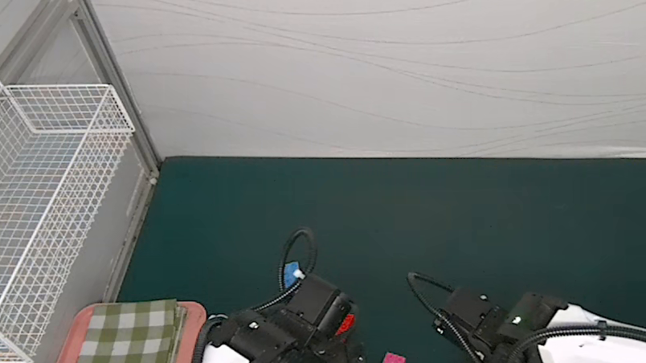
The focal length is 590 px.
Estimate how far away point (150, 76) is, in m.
1.09
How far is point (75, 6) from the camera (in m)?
0.95
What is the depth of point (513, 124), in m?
1.23
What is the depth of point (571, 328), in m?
0.59
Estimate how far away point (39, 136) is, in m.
0.82
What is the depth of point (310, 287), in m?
0.65
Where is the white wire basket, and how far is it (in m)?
(31, 169), 0.778 m
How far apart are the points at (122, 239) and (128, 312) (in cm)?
23.4
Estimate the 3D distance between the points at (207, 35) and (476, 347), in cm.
73.7
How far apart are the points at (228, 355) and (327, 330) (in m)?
0.13
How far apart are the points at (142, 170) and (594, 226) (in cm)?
93.7
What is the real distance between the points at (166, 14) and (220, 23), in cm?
8.9
